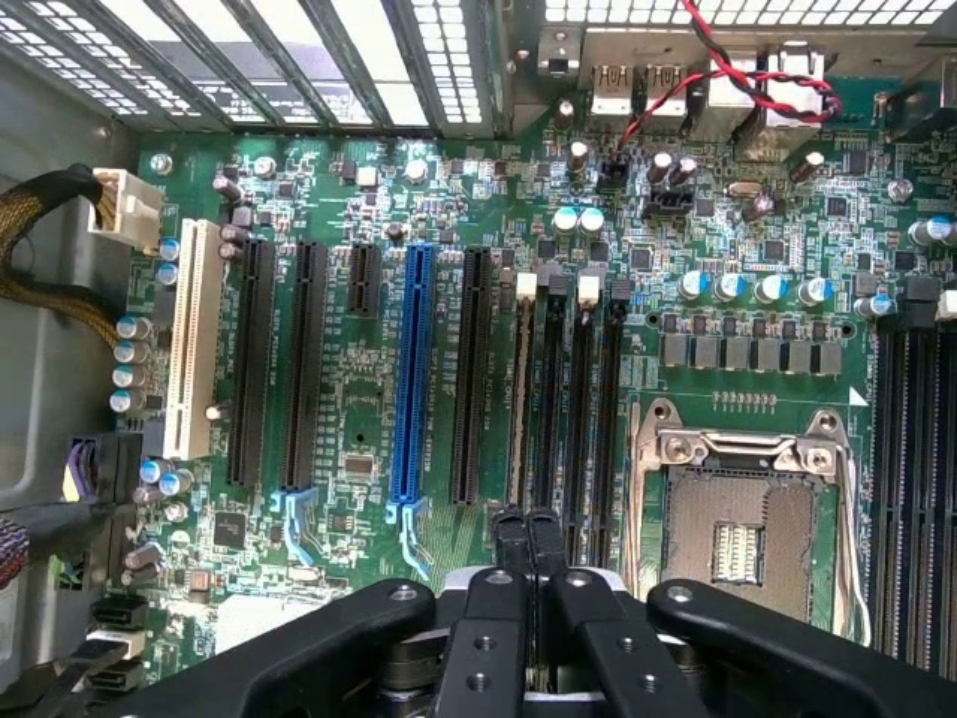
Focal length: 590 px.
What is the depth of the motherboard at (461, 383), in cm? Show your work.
Physical span ≈ 27.1 cm
Edges: (114, 403), (875, 360)
Span in pixels = √((875 − 114)² + (403 − 360)²) = 762 px
Depth = focal length × physical span / span in pixels = 590 × 27.1 / 762 = 21.0 cm
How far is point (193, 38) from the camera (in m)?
0.163
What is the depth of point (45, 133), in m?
0.193
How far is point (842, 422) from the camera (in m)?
0.199
